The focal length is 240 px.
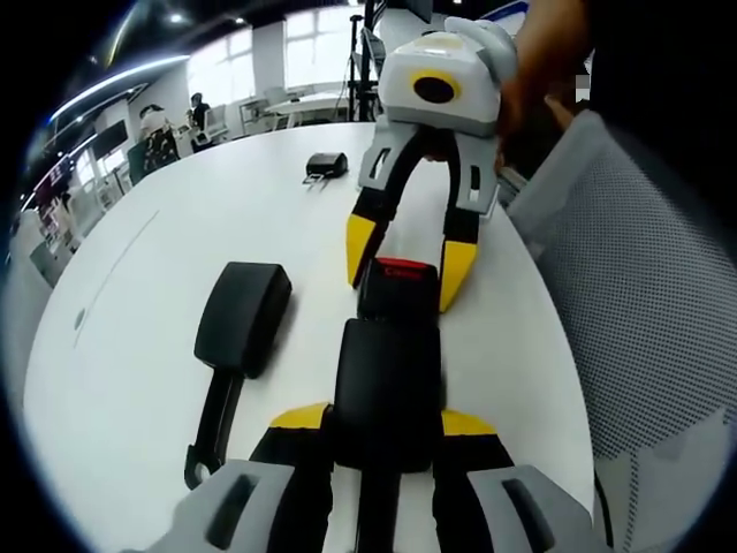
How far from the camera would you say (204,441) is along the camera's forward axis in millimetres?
93

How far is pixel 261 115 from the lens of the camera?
281.4 centimetres

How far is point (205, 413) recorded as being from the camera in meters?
0.102

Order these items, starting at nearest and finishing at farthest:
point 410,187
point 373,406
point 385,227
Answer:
point 373,406, point 385,227, point 410,187

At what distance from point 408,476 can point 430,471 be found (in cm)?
1.1

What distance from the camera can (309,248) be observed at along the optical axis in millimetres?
203

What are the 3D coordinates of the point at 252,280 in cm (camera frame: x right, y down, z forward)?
(-8.0, -0.9, 13.8)

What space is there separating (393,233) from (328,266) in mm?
68

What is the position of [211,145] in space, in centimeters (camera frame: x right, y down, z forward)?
(-254.9, -224.3, 249.4)

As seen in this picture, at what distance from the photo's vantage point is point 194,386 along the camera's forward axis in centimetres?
12.0

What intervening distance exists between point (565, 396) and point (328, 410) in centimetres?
14.9

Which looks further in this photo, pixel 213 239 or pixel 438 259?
pixel 213 239

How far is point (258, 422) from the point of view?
4.41 inches

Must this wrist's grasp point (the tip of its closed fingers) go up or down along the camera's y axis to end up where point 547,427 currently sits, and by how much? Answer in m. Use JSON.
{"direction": "down", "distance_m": 0.023}

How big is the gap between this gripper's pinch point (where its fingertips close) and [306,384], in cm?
4.8

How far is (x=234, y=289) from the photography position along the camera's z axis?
13.4 centimetres

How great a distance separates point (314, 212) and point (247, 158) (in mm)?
335

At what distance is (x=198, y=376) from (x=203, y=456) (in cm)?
5.8

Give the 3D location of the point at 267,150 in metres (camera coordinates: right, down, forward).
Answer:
(-0.244, -0.311, 0.418)

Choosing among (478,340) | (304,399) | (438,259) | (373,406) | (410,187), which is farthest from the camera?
(410,187)

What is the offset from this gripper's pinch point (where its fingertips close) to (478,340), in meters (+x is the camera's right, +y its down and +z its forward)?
(0.060, -0.029, 0.033)

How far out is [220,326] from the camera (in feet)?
0.396

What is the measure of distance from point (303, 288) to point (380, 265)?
6.3cm

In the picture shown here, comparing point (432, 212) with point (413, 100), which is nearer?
point (413, 100)

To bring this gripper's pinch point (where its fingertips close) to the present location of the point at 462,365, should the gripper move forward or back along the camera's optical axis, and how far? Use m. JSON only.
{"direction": "forward", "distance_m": 0.022}

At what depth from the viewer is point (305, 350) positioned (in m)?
0.143
